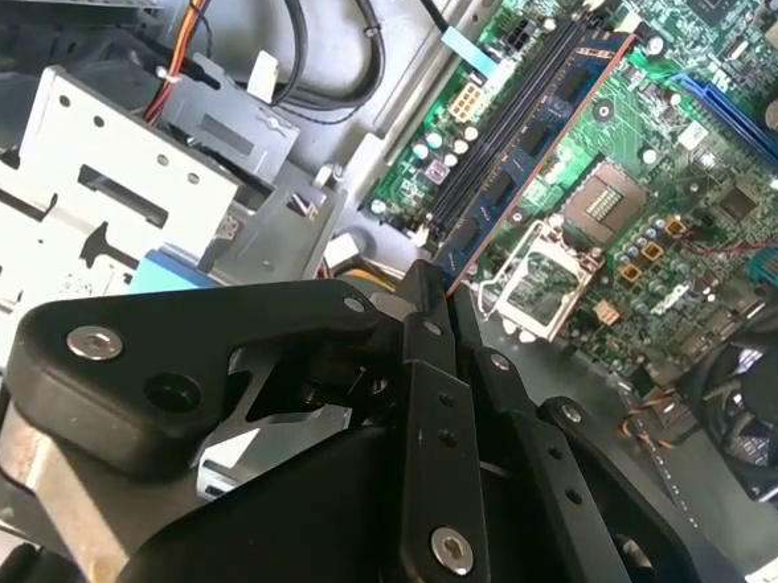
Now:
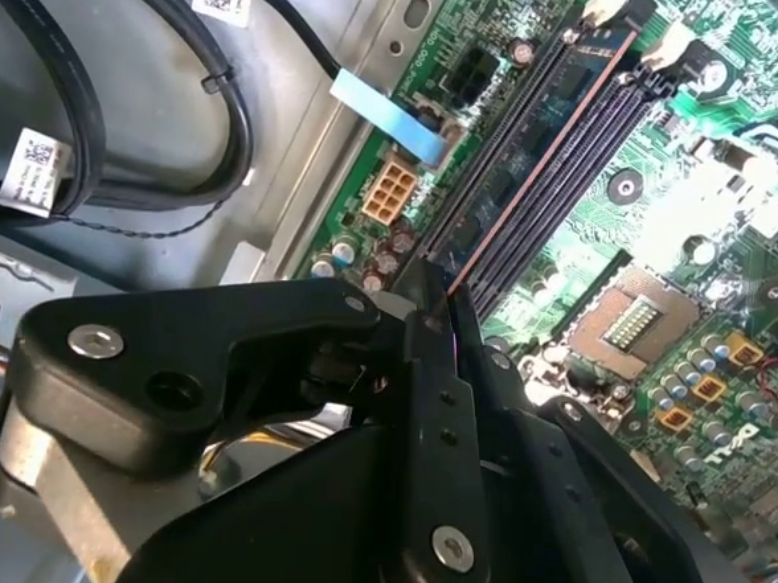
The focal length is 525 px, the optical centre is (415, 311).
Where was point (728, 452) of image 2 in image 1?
[666, 306]
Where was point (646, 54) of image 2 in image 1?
[615, 28]
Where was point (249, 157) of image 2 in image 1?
[381, 78]
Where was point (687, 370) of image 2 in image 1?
[638, 238]
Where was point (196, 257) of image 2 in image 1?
[332, 146]
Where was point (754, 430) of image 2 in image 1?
[683, 289]
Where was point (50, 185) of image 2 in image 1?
[271, 86]
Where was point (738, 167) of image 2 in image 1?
[670, 101]
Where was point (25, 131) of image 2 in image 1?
[262, 52]
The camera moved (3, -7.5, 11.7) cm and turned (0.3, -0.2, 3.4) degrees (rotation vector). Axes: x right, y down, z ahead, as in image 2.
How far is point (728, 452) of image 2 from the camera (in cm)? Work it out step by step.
Match in image 1: (666, 306)
Lens distortion: small
With the camera's turn undone = (666, 306) rotated by (-0.3, 0.2, -3.4) degrees = (668, 294)
Shift in y = 294 - 452 = -158 px
Pixels from centre = 294 - 311 = -17 px
Depth = (focal length * move down - pixels from centre * move ahead) / shift = (525 * (-7.5) - (-17) * 11.7) / (-158) = (-3937.5 - (-198.9)) / (-158) = -3738.6 / (-158) = 23.7 cm
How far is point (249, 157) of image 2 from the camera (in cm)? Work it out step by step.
Match in image 1: (381, 78)
Lens distortion: small
With the camera's turn undone = (381, 78) rotated by (-0.3, 0.2, -3.4) degrees = (369, 84)
Shift in x = 369 - 249 = 120 px
Pixels from centre = 369 - 415 = -46 px
Depth = (focal length * move right - pixels from centre * move ahead) / shift = (525 * 3 - (-46) * 11.7) / 120 = (1575 - (-538.2)) / 120 = 2113.2 / 120 = 17.6 cm
